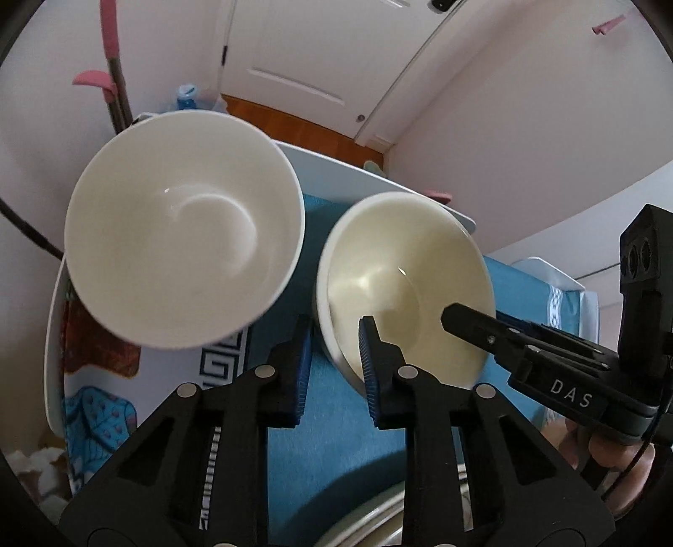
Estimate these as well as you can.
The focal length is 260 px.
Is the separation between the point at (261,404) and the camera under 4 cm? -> No
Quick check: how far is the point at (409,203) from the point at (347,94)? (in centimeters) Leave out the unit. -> 114
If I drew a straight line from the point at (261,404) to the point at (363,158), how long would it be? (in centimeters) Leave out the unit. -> 140
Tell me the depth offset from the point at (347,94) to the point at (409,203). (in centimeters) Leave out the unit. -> -85
